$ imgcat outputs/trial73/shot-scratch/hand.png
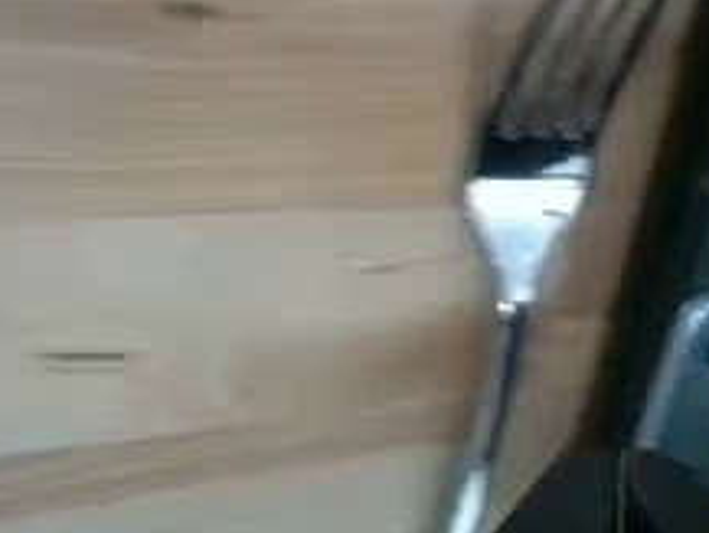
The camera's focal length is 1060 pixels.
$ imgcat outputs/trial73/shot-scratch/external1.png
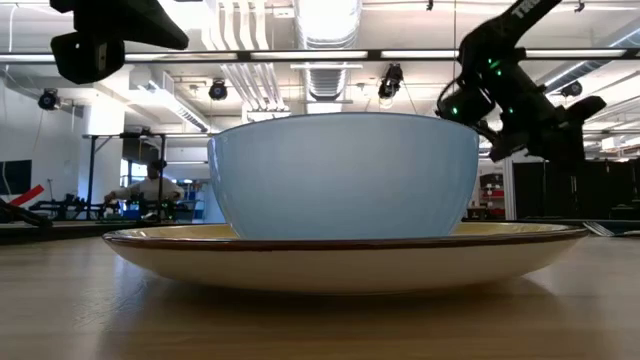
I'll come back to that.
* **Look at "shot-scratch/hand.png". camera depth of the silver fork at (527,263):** 21 centimeters
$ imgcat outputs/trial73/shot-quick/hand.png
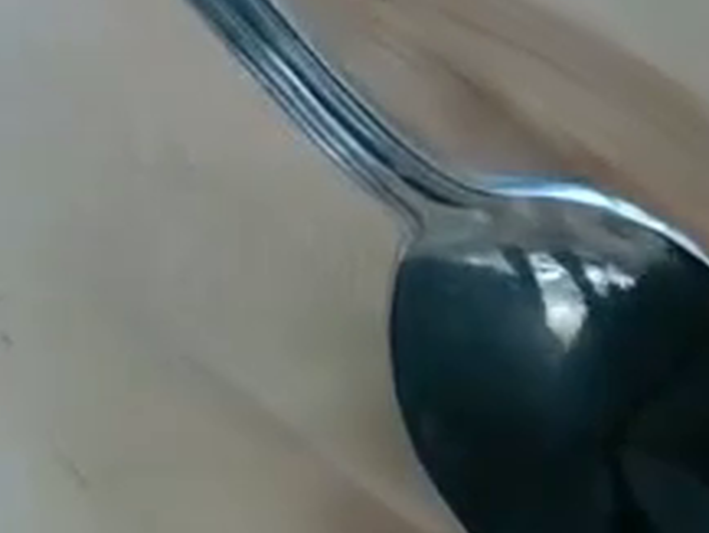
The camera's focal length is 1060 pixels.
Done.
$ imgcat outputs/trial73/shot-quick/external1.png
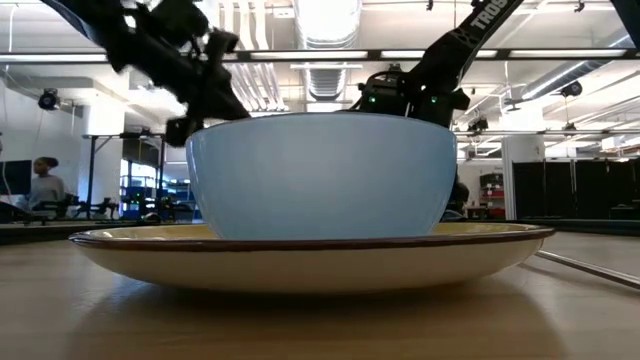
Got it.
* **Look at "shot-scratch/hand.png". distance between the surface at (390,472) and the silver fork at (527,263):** 6 centimeters
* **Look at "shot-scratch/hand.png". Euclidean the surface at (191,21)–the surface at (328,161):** 3 centimeters
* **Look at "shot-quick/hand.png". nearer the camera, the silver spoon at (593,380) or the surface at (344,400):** the silver spoon at (593,380)
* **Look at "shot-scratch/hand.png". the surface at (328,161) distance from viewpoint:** 18 centimeters
